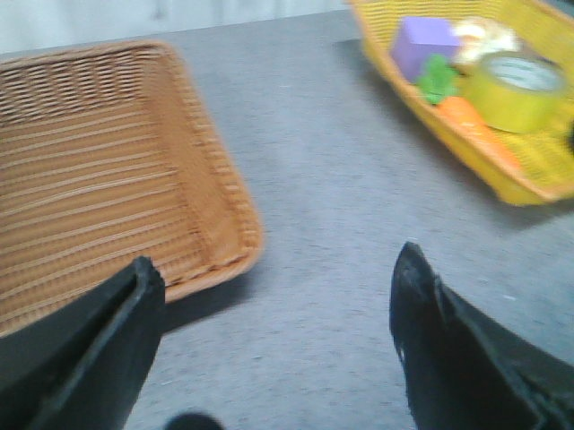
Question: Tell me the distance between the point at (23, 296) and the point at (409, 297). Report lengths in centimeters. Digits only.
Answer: 32.7

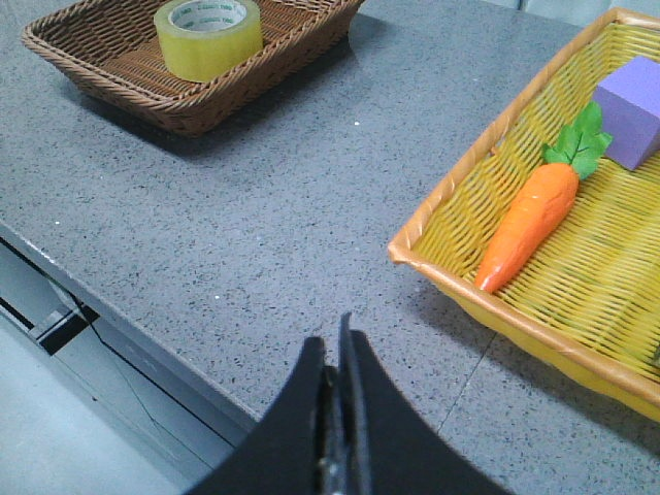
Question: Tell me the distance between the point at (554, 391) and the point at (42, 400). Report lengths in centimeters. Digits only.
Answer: 119.6

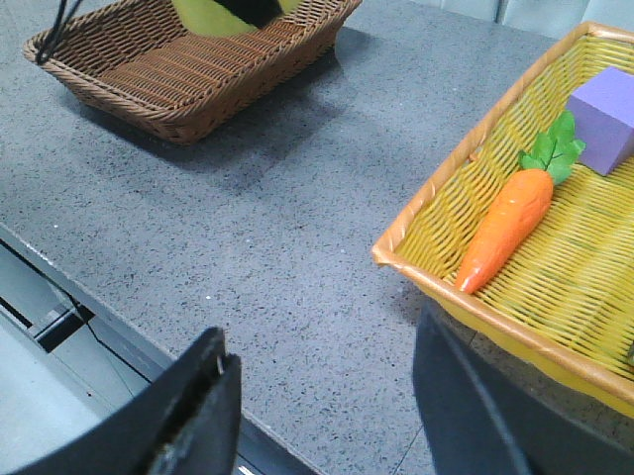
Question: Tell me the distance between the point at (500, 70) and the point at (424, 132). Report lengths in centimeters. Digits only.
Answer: 16.8

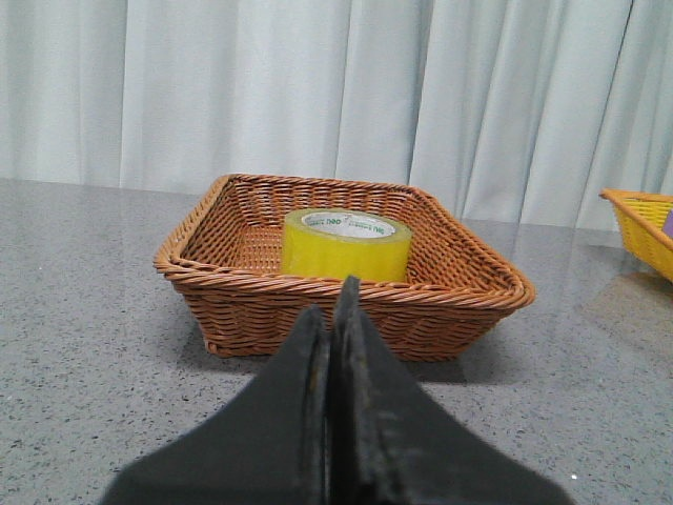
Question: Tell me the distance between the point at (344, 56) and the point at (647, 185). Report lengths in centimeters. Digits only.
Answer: 53.3

